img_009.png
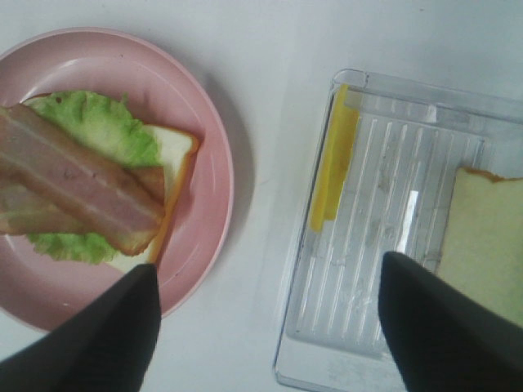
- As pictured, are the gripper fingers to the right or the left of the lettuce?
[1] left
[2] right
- 2
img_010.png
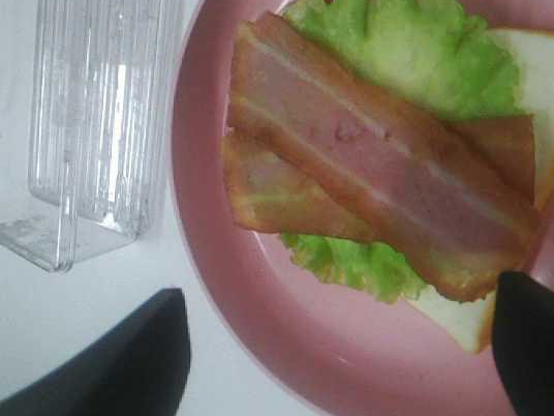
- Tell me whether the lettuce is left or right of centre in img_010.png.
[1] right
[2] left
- 1
